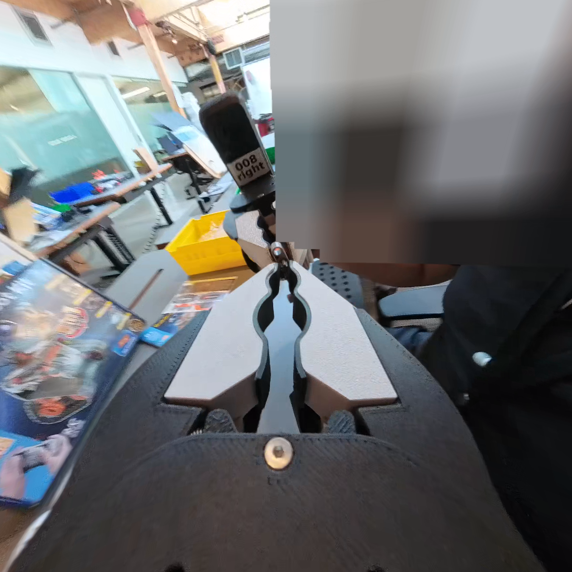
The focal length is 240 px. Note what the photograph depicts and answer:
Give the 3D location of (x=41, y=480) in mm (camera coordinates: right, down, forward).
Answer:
(-325, 259, 319)

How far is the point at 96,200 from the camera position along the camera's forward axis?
216.3 centimetres

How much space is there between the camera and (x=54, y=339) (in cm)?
40.0

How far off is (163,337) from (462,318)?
0.54m

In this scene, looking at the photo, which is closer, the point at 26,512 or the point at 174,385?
the point at 174,385

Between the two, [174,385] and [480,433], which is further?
[480,433]

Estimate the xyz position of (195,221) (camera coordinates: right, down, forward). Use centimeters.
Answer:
(-30.8, -22.1, 82.1)

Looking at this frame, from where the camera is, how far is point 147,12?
15.604 feet

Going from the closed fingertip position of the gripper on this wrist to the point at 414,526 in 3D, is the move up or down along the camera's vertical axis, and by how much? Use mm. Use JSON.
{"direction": "down", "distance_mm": 55}

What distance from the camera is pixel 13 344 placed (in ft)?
1.18

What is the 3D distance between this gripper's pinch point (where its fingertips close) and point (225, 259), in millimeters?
552

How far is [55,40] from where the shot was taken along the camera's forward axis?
172.66 inches

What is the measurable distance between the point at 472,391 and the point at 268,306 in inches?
10.22

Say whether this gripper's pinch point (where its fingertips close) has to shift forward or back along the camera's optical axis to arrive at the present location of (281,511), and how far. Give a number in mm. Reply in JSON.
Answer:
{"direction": "back", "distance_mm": 110}

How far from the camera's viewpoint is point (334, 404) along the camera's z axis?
65 mm

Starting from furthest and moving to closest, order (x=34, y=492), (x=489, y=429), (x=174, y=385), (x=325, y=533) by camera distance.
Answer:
(x=34, y=492) > (x=489, y=429) > (x=174, y=385) > (x=325, y=533)

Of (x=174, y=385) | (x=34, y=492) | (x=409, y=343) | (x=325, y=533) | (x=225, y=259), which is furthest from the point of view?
(x=225, y=259)

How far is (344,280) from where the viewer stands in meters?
0.50

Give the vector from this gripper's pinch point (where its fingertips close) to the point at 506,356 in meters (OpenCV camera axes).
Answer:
(0.196, 0.077, 0.059)

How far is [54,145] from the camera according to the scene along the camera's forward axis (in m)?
4.16

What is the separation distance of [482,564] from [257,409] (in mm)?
354

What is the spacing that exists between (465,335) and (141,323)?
590 millimetres

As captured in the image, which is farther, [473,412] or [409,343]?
[409,343]

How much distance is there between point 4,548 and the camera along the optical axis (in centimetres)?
29.8

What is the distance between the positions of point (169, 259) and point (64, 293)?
422mm

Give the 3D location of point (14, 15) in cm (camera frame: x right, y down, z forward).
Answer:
(-429.1, -426.7, 378.8)

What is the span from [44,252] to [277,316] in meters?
1.89
